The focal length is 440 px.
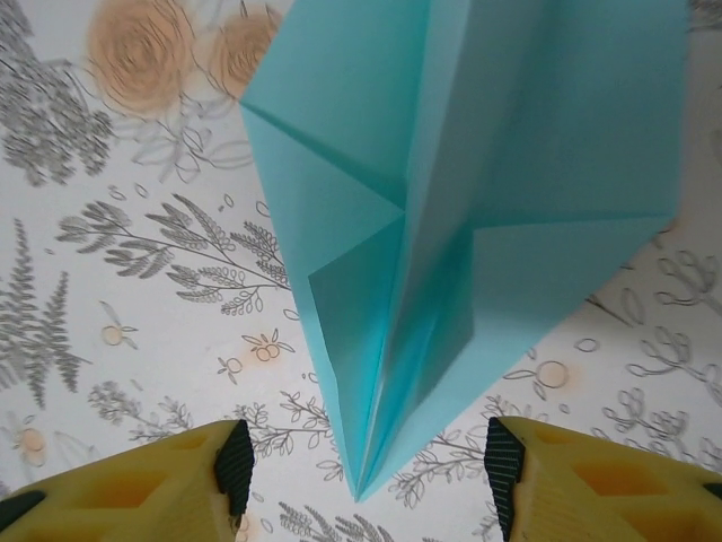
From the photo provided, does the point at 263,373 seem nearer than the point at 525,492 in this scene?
No

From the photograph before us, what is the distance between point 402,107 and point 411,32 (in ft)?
0.066

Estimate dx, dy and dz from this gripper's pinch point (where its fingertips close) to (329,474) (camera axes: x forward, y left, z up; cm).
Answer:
(6.6, 1.4, -3.9)

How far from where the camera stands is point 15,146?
0.166 metres

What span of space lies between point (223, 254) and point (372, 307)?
2.50 inches

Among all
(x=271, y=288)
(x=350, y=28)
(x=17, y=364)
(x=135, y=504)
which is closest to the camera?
(x=135, y=504)

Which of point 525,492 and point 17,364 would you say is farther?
point 17,364

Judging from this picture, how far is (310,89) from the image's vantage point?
11.5 centimetres

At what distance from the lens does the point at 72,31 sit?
0.153 meters

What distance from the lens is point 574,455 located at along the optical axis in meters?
0.072

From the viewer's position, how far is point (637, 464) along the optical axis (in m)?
0.069

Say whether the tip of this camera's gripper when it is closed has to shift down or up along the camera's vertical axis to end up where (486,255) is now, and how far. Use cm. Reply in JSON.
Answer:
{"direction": "up", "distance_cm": 4.0}

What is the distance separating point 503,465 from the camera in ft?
0.280

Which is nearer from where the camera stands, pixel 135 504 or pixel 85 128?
pixel 135 504

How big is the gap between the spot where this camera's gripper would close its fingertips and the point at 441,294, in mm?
47

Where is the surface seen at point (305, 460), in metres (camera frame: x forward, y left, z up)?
(0.161, 0.022, -0.069)

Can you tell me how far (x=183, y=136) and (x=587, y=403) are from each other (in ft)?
0.522

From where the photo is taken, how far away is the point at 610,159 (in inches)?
4.83

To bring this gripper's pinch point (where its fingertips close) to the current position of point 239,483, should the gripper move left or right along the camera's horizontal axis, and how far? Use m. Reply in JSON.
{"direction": "left", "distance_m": 0.026}

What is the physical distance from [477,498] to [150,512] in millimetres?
122

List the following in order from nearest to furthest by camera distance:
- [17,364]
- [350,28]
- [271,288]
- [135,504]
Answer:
[135,504], [350,28], [271,288], [17,364]

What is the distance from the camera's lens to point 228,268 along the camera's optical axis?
0.508 ft

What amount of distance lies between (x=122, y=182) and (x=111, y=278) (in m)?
0.037

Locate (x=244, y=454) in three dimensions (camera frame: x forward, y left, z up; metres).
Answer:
(0.089, 0.024, -0.037)

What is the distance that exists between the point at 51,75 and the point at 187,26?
5.8cm

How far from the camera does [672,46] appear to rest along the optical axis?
0.117 m

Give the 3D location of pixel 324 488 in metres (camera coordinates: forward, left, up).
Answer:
(0.161, 0.015, -0.080)
